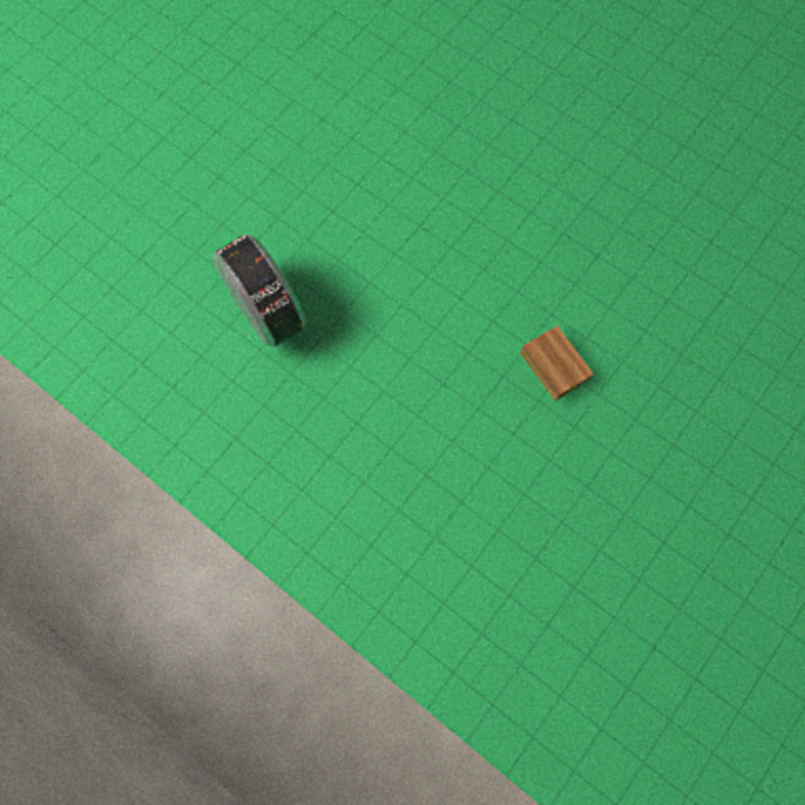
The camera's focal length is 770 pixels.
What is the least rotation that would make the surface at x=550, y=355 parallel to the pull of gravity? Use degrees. 90
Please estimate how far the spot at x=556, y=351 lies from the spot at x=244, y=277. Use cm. 24.6
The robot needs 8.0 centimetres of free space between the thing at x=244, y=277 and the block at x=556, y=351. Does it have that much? yes
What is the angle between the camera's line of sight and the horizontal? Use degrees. 72
